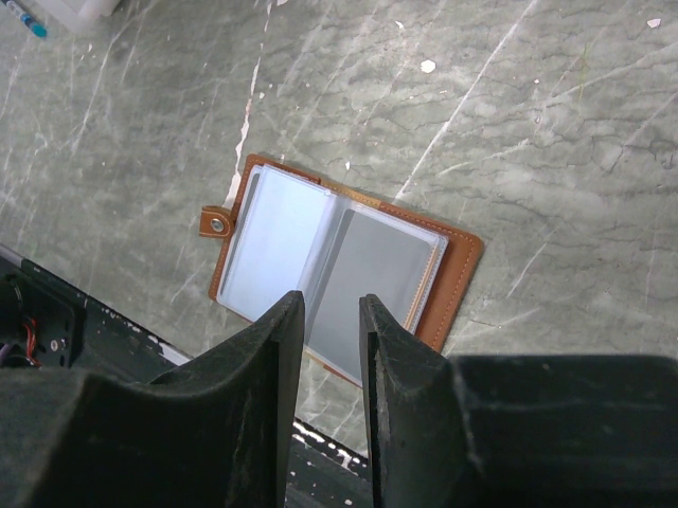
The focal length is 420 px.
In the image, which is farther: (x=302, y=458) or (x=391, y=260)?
(x=302, y=458)

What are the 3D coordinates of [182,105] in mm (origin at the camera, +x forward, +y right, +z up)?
(306, -121, 108)

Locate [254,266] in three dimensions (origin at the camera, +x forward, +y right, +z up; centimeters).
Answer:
(26.7, -5.9, -1.0)

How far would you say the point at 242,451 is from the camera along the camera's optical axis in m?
0.067

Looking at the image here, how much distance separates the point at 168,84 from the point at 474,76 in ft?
0.747

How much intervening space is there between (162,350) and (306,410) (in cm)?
13.5

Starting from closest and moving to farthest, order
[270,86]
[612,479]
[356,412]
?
[612,479] → [356,412] → [270,86]

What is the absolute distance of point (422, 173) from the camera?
223 millimetres

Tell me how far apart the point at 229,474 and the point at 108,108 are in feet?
1.218

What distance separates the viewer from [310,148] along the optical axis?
0.255m

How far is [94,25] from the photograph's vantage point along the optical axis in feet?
1.159

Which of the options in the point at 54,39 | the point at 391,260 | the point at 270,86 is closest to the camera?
the point at 391,260

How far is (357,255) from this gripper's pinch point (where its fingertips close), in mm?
84

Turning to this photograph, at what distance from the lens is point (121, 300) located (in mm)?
348

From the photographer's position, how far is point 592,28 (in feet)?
0.604

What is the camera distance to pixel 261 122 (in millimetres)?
273

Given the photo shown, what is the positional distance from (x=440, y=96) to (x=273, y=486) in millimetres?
194

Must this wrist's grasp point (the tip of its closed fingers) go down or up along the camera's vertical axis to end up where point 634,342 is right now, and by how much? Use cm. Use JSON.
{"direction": "down", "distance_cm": 2.3}

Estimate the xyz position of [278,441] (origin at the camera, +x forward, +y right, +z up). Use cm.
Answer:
(9.8, -1.6, -4.5)

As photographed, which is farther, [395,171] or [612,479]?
[395,171]

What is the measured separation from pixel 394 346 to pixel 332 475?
0.201 metres

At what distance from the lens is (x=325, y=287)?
0.796 ft

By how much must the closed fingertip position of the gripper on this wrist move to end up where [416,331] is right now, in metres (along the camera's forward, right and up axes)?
(0.073, 0.040, -0.026)

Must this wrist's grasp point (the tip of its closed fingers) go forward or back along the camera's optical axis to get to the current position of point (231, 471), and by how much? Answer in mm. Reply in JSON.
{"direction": "back", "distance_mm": 85}

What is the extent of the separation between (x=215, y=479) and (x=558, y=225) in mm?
183

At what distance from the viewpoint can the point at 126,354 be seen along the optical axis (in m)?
0.345
